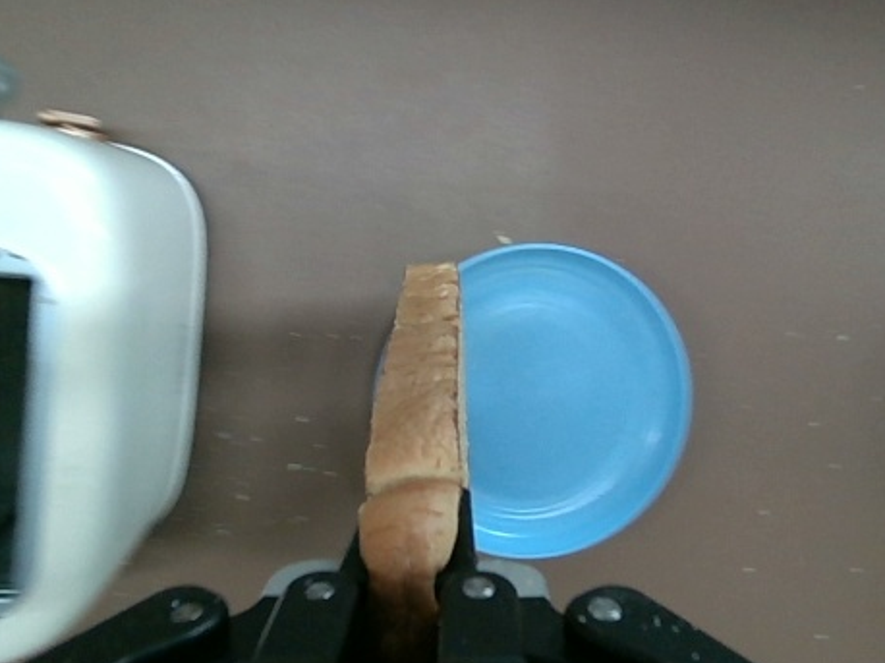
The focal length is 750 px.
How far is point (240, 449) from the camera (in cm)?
46.3
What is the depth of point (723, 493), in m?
0.513
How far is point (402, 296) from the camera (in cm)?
20.9
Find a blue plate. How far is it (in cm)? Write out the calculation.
Position in the image: (613, 395)
Opposite edges: (574, 247), (579, 549)
Size in pixels = sqrt((579 - 574)^2 + (549 - 247)^2) = 302 px
Real size ≈ 19.2 cm
Depth = focal length * real size / size in pixels = 750 * 19.2 / 302 = 47.7 cm
